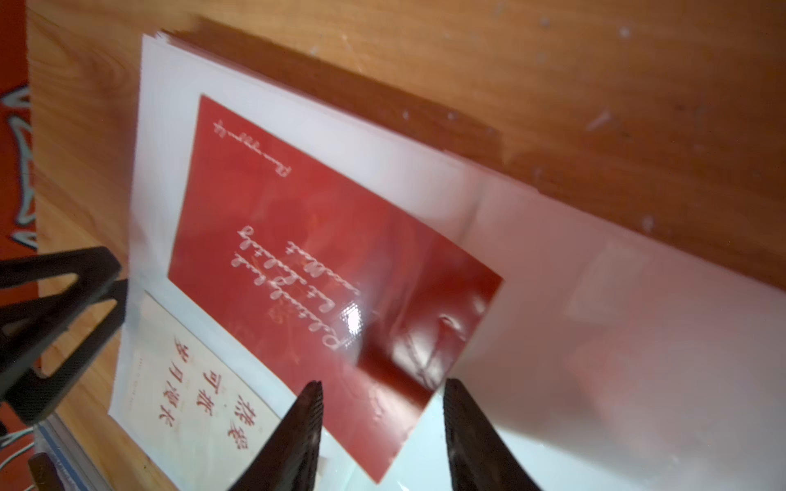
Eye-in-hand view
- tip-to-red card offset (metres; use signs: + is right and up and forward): -0.015, 0.018, 0.028
